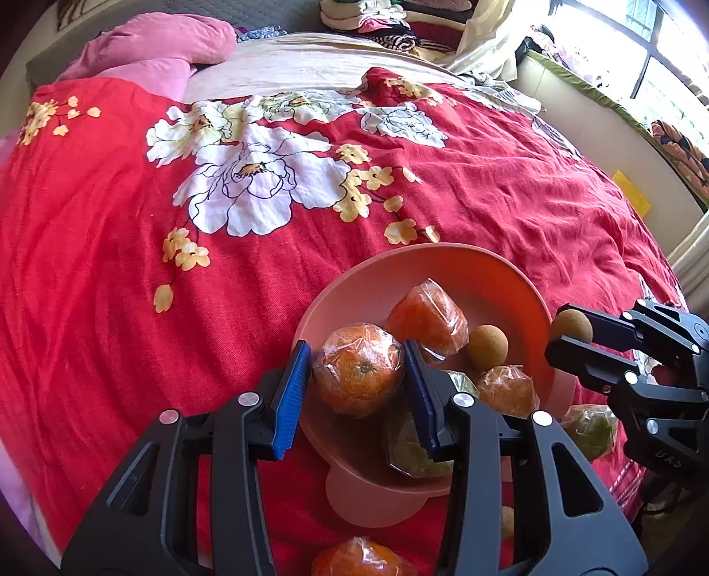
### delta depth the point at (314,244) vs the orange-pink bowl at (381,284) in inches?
1.0 inches.

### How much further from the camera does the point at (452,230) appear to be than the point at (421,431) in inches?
4.4 inches.

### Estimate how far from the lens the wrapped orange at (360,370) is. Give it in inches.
3.9 inches.

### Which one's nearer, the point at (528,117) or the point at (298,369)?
The point at (298,369).

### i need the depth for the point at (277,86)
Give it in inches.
15.5 inches.

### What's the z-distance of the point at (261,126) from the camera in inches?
9.9 inches.

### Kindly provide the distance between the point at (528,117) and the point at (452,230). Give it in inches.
17.2 inches.

